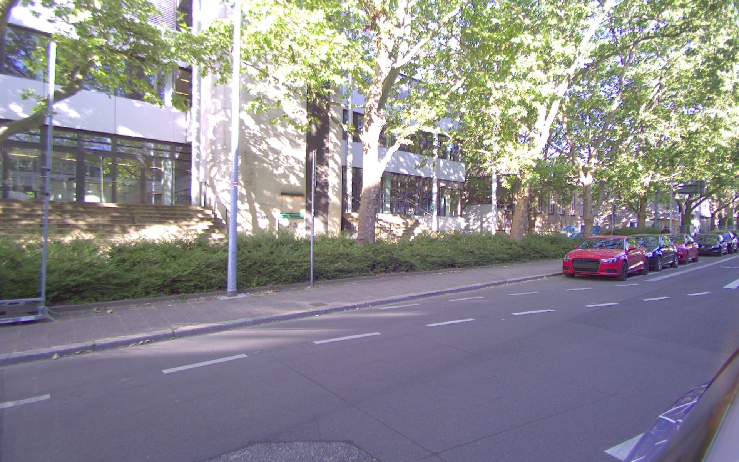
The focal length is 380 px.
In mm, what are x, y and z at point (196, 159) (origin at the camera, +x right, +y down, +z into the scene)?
(-7123, -2739, 16194)

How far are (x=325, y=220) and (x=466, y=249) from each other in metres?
7.72

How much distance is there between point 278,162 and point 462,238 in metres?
8.86

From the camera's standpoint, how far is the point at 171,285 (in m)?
7.56

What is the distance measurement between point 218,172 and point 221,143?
4.07 feet

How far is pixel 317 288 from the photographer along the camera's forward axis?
889cm

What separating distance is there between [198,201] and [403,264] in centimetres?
974

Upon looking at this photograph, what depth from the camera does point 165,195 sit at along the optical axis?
19.9 m

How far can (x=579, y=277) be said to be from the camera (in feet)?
41.1

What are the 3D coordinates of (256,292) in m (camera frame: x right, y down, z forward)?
(-2.36, 1.38, 8.37)

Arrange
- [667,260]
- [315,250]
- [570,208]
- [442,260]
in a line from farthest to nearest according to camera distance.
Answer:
[570,208] > [667,260] > [442,260] > [315,250]

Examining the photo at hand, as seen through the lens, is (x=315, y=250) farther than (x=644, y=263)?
No

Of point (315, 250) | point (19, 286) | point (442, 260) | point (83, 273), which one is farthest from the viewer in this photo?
point (442, 260)

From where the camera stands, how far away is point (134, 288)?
7.17 meters

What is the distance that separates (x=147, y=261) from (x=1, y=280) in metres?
2.20

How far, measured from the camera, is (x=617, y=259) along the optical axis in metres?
11.8

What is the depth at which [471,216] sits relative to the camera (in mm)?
44745

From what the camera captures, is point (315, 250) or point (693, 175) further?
point (693, 175)

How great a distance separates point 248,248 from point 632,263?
1189cm

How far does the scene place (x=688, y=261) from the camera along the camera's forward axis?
61.3 ft

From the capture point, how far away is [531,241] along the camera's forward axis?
1721cm

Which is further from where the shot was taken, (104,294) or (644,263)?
(644,263)

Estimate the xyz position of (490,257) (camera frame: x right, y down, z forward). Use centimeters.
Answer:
(478, 113, 1456)
